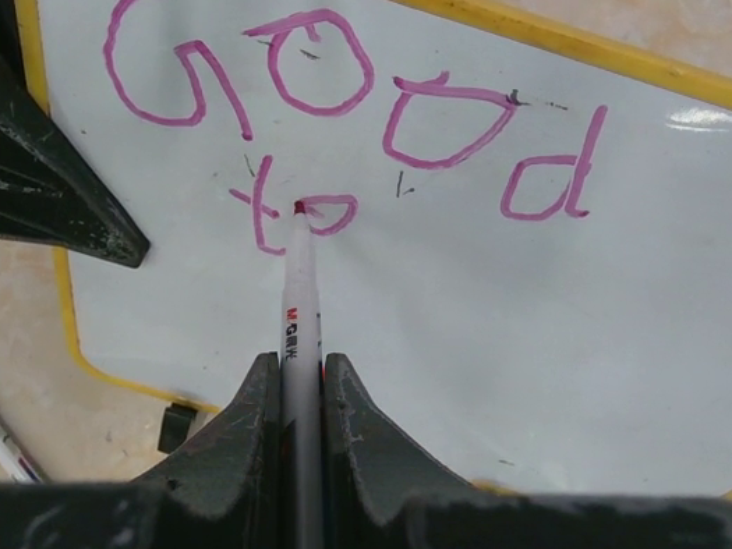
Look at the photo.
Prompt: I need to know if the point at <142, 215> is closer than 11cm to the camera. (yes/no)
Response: No

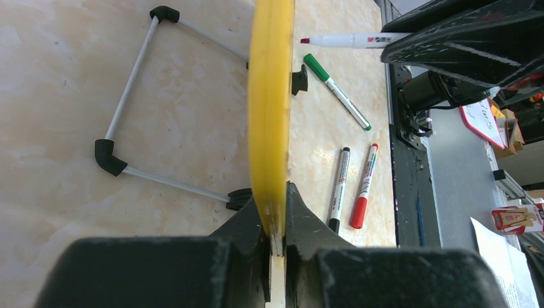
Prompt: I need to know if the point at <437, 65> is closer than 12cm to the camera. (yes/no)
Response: No

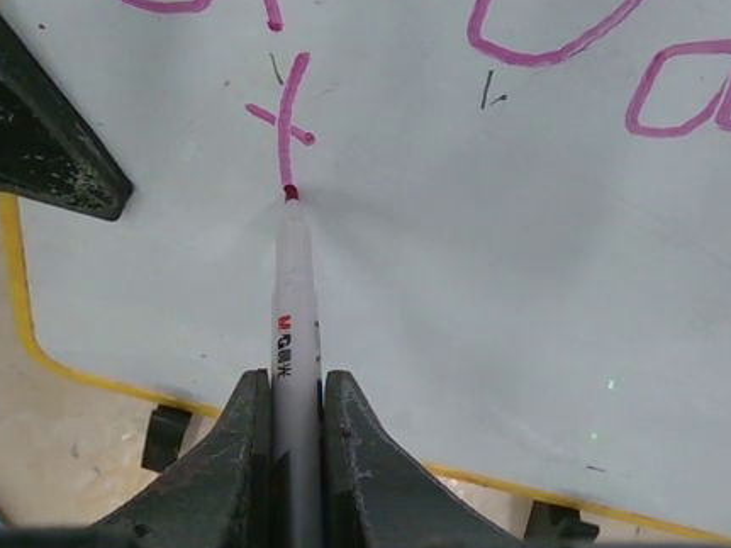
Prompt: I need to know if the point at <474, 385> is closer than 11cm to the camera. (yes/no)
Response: No

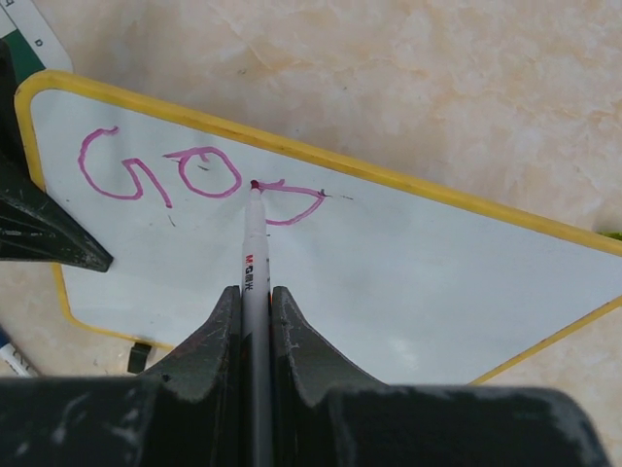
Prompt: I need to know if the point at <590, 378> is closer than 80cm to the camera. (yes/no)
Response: Yes

